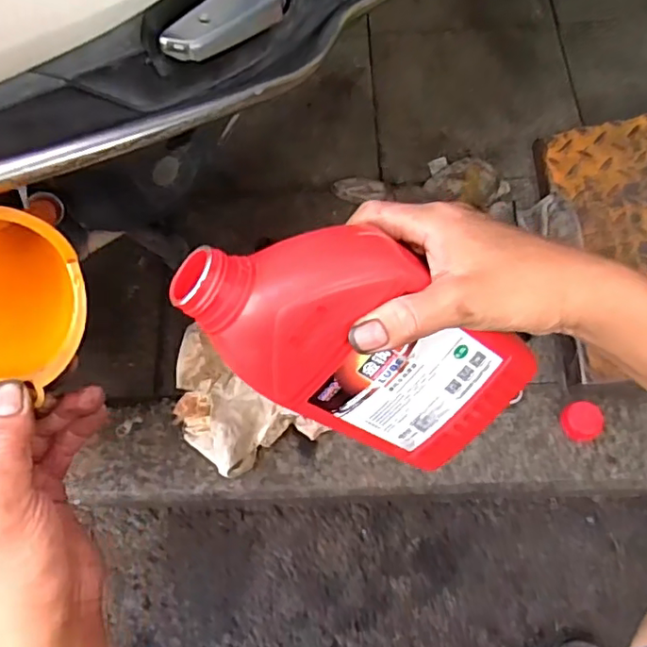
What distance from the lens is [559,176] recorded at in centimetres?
76.9

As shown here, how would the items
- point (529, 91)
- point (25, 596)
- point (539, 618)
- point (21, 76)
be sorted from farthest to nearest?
point (529, 91), point (539, 618), point (21, 76), point (25, 596)

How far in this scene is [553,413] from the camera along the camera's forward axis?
2.242ft

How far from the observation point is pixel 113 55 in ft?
1.091

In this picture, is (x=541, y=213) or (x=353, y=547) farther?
(x=541, y=213)

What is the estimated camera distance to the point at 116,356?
29.02 inches

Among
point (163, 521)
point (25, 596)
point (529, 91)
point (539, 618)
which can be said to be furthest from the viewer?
point (529, 91)

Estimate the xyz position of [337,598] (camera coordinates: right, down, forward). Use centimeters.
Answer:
(1.5, 31.1, 65.5)

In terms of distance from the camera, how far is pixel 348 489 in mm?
662

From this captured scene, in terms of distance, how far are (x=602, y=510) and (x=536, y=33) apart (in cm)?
70.9

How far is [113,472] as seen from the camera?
2.239 feet

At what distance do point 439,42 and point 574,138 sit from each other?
297 millimetres

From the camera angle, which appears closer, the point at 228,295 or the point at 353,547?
the point at 228,295

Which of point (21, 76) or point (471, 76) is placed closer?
point (21, 76)

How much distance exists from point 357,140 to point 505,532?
0.584 metres

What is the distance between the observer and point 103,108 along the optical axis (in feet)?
1.137

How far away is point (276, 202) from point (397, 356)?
1.794ft

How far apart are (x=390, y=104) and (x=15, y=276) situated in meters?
0.650

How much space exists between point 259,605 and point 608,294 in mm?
541

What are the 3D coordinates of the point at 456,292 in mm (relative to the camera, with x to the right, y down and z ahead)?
(68, -16, 299)

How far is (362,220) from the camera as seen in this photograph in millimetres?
338

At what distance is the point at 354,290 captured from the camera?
0.298 m

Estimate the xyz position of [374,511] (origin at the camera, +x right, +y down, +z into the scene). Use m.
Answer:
(0.062, 0.226, 0.696)
